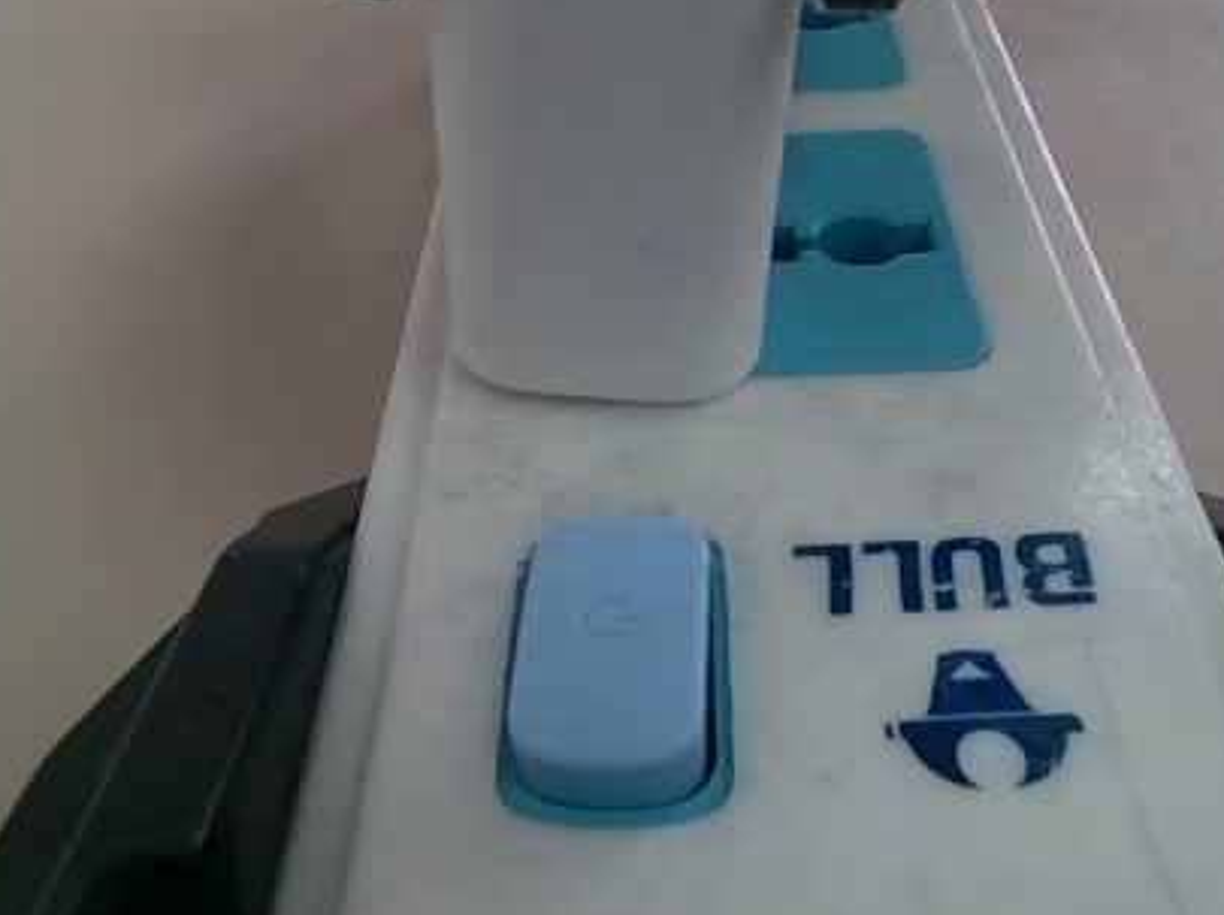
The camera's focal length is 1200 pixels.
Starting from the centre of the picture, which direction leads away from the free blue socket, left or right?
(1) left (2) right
1
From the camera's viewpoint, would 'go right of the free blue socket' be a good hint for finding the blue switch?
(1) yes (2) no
2
